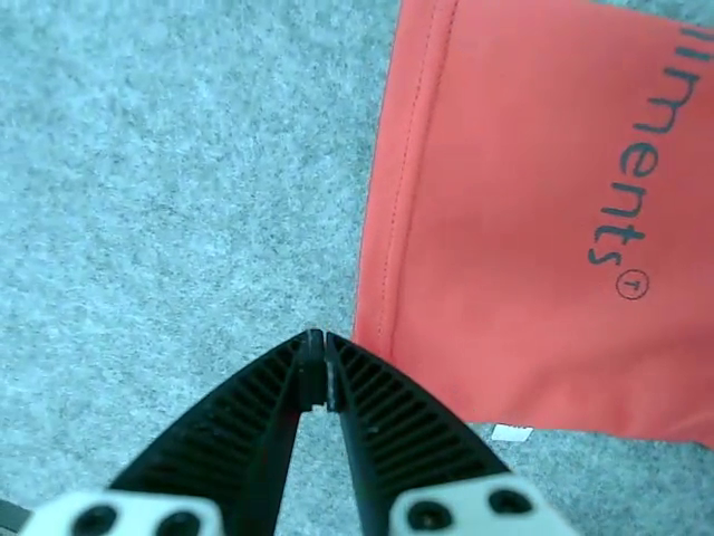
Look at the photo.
More than 10 cm between the camera and the red shirt near column 524, row 223? (Y/N)
=> Y.
More than 30 cm between the camera and pixel column 296, row 114? (Y/N)
=> N.
More than 9.1 cm between the camera and pixel column 578, row 280? (Y/N)
=> Y.
More than 11 cm between the camera and pixel column 664, row 424? (Y/N)
=> Y.
More than 55 cm between the camera and pixel column 633, row 496? (Y/N)
=> N.
